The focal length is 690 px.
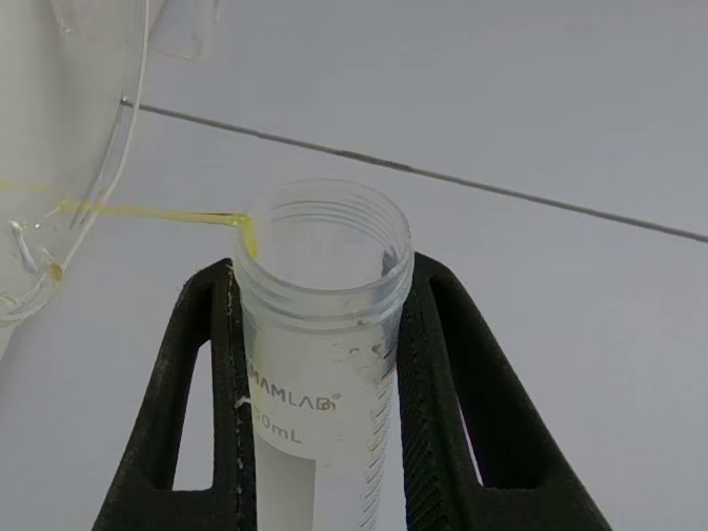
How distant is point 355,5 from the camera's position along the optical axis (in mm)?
508

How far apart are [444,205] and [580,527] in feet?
1.136

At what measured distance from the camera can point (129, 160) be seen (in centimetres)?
42.2

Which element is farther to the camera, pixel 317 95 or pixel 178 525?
pixel 317 95

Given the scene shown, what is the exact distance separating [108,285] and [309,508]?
24.4cm

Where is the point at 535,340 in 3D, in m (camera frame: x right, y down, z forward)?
(0.103, 0.044, 0.410)

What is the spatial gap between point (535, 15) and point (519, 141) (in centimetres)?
11.5

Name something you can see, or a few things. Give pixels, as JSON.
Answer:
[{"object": "beaker", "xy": [6, 110]}, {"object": "clear test tube", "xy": [320, 363]}]

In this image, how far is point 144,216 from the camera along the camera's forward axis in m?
0.406

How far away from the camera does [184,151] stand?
0.431 meters

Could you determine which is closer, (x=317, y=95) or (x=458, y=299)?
(x=458, y=299)

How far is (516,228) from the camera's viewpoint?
442 mm

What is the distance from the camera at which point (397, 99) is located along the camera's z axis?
475mm

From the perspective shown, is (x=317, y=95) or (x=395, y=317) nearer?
(x=395, y=317)

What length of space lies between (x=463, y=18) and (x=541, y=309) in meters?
0.227

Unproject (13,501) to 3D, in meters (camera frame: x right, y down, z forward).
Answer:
(-0.172, 0.119, 0.319)

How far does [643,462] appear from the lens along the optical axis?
1.269 feet

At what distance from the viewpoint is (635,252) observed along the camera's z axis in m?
0.447
